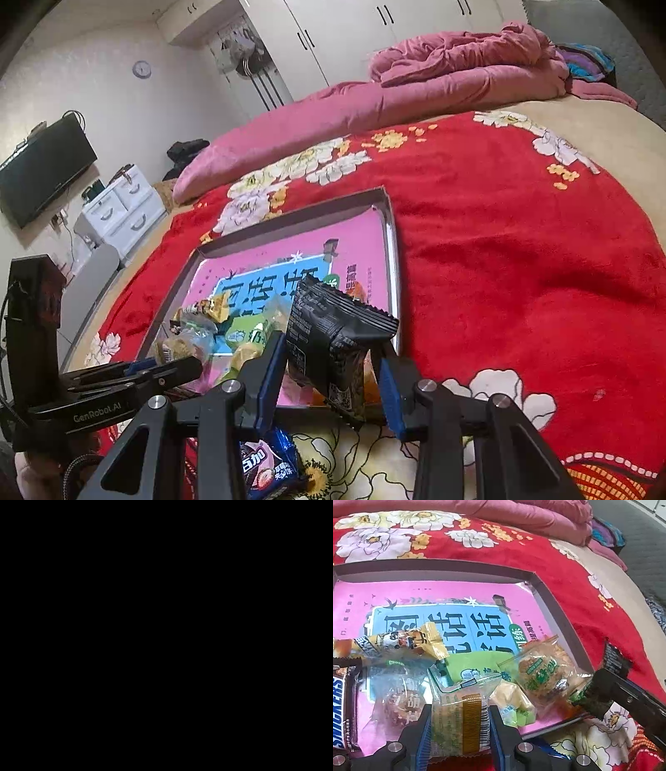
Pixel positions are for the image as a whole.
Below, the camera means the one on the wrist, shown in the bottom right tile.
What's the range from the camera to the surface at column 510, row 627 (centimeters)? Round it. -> The surface at column 510, row 627 appears at a camera distance of 24 centimeters.
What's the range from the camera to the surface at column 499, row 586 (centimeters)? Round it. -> The surface at column 499, row 586 appears at a camera distance of 29 centimeters.
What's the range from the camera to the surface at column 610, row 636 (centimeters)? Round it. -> The surface at column 610, row 636 appears at a camera distance of 32 centimeters.
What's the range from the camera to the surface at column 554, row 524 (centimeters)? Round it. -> The surface at column 554, row 524 appears at a camera distance of 70 centimeters.
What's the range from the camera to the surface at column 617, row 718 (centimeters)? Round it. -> The surface at column 617, row 718 appears at a camera distance of 21 centimeters.
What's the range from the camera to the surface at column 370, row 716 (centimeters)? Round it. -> The surface at column 370, row 716 appears at a camera distance of 12 centimeters.
